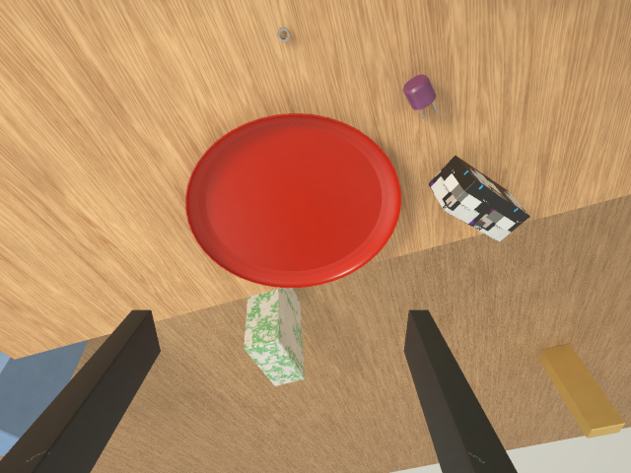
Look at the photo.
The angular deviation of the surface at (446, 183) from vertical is 0 deg.
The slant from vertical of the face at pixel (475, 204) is 90 deg.
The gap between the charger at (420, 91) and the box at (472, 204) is 7 centimeters.
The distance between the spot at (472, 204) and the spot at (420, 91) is 13 centimeters.
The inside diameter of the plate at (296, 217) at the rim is 24 centimeters.
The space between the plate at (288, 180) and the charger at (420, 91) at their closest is 5 centimeters.
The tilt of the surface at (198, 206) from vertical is 66 deg.
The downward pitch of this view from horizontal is 49 deg.
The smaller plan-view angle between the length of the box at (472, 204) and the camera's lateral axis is 33 deg.
